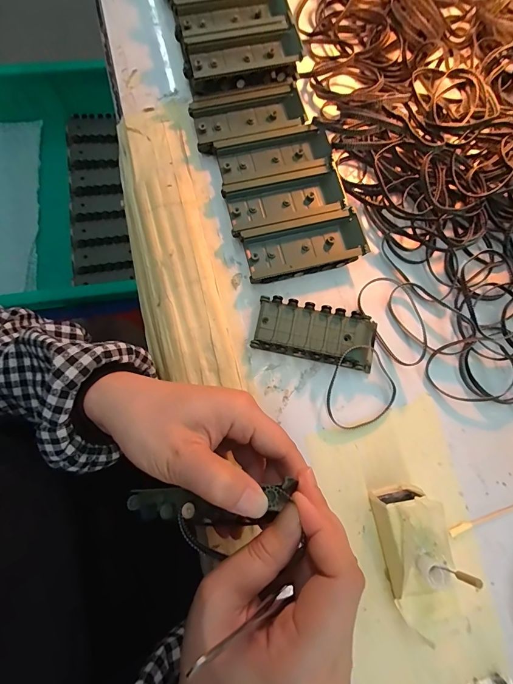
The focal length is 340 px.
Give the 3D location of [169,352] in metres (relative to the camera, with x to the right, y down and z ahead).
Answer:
(-0.068, 0.008, 0.267)

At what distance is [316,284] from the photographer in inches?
11.46

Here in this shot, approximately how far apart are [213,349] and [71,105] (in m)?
0.528

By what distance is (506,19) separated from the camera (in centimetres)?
31.9

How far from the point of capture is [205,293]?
27.9 centimetres

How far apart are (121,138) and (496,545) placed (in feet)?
1.507

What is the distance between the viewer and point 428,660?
0.237 m

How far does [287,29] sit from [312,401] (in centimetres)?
32.8

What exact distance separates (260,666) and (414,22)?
48.4cm

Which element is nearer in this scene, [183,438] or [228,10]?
[183,438]

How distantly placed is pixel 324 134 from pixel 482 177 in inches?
5.36

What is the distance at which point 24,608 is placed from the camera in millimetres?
253

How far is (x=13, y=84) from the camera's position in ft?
1.649

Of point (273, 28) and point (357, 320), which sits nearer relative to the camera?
point (357, 320)

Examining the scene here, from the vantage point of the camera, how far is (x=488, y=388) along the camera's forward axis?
27.2 centimetres

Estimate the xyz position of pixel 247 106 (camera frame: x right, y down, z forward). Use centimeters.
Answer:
(-0.9, -21.5, 31.1)

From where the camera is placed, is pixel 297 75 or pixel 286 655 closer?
pixel 286 655

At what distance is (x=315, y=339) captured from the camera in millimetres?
267

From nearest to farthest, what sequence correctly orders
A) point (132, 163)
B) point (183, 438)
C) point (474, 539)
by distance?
point (183, 438)
point (474, 539)
point (132, 163)

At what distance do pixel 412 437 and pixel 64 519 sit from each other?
0.291 m

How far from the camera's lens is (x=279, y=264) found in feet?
0.915

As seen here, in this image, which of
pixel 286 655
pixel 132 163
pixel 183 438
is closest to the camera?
pixel 286 655

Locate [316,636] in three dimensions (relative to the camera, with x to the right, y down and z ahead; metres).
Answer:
(0.024, 0.118, 0.137)
